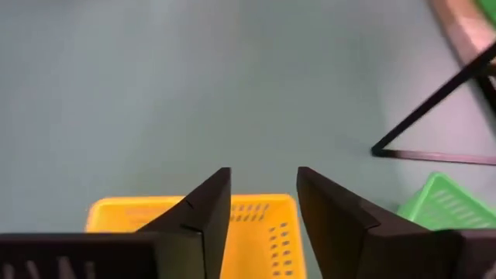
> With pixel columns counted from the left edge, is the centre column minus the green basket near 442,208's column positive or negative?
negative
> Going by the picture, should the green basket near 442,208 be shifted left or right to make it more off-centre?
right
